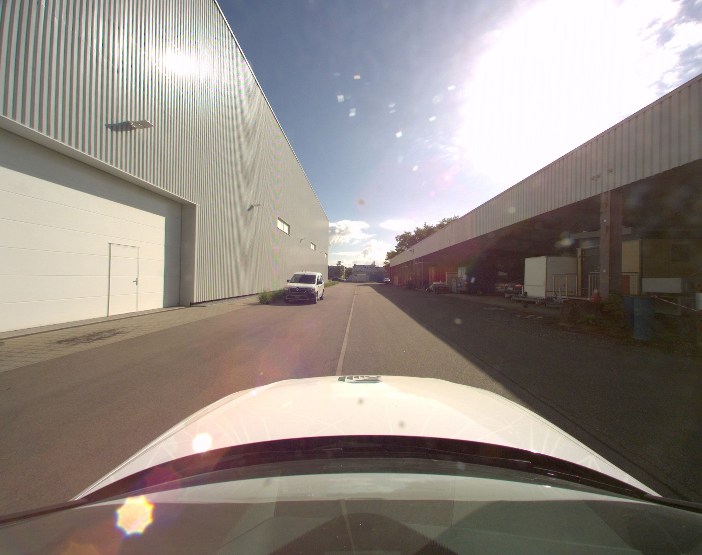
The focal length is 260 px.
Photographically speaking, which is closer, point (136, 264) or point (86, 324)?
point (86, 324)

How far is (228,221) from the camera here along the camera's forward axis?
47.1 ft

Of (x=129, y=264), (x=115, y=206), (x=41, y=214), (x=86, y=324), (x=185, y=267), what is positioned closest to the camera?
(x=41, y=214)

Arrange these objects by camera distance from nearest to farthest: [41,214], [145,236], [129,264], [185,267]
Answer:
[41,214] → [129,264] → [145,236] → [185,267]

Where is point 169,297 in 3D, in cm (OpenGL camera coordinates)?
(-772, -88, -1087)

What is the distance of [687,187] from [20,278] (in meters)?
21.6

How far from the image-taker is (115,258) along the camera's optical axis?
841 centimetres

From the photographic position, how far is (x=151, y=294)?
992 centimetres

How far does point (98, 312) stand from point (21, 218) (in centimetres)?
298

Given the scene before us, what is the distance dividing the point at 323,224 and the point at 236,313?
42913 millimetres

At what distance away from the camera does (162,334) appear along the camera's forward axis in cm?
630

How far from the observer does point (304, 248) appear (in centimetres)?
3392

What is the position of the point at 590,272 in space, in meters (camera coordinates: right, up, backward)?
(8.26, 0.12, -9.27)

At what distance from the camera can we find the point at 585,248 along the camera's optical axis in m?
10.7

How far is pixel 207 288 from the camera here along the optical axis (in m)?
12.4

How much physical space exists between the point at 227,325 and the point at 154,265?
16.1 ft

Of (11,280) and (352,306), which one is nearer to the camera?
(11,280)

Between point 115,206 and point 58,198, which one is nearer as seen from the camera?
point 58,198

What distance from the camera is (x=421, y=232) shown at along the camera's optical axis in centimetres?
6999

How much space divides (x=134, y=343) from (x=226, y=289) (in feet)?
29.9

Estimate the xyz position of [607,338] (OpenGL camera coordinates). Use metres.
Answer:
(5.81, -1.43, -6.06)

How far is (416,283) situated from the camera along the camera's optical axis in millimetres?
33760

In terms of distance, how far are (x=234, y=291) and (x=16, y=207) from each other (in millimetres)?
9441
